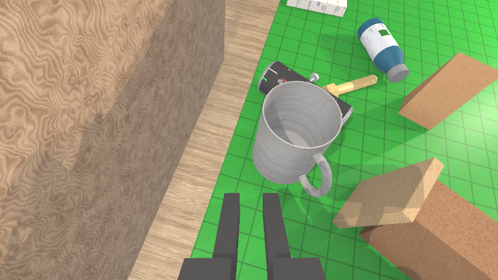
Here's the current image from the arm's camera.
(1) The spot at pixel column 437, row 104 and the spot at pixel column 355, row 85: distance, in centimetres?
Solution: 11.5 cm
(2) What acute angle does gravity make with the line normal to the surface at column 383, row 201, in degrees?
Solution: 78 degrees
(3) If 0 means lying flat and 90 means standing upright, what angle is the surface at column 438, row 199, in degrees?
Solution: 0 degrees
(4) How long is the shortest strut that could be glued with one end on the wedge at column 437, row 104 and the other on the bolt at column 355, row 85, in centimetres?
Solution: 5.3 cm
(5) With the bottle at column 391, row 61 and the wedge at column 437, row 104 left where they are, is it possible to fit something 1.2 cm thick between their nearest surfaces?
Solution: yep
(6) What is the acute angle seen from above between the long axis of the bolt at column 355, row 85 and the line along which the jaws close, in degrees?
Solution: 23 degrees
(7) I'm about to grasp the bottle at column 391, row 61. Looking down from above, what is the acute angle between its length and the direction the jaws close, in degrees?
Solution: 76 degrees
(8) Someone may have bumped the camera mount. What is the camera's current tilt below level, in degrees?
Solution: 61 degrees
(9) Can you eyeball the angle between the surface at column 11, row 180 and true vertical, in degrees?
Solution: 0 degrees
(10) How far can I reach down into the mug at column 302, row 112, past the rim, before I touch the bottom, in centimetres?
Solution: 10.5 cm
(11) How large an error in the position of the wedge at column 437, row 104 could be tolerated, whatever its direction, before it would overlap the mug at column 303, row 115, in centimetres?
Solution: 16.7 cm
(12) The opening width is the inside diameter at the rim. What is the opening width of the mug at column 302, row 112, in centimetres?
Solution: 8.3 cm
